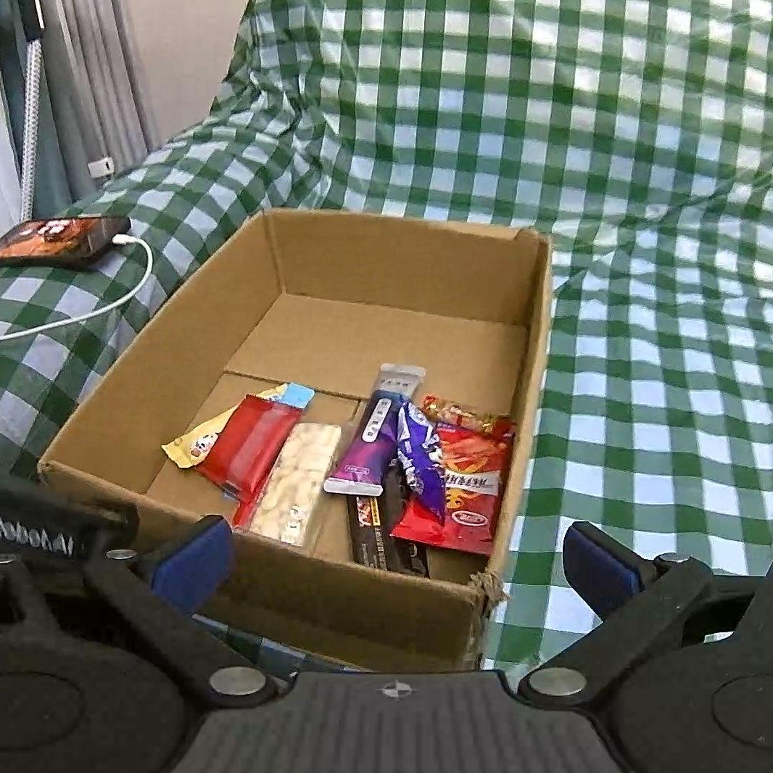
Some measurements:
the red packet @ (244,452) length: 78 mm.
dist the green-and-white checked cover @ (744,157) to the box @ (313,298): 601 mm.
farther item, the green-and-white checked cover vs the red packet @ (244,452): The green-and-white checked cover.
